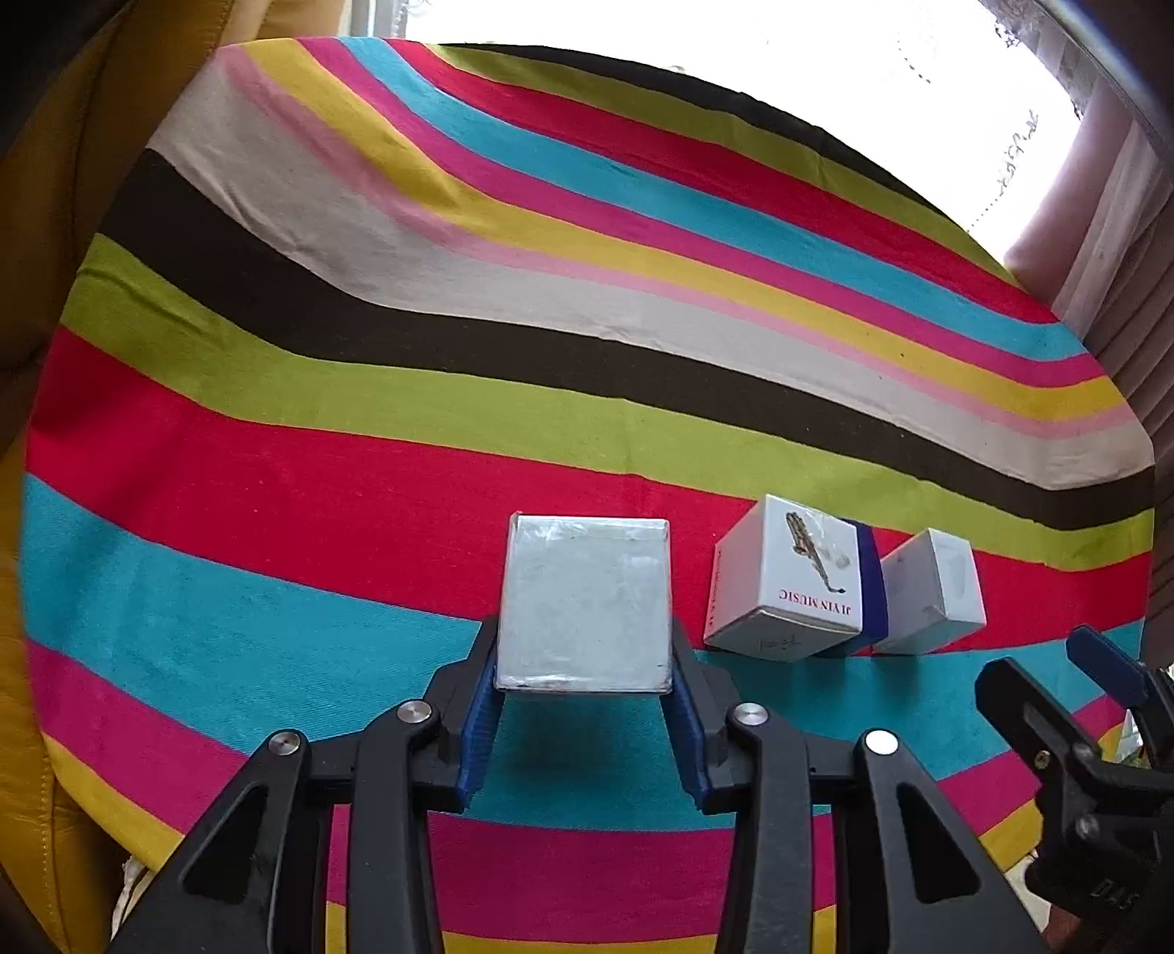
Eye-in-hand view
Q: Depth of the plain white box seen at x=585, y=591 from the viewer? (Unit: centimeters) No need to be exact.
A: Around 10 centimeters.
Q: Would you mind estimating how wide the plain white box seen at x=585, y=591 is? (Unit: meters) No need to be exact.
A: Around 0.04 meters.
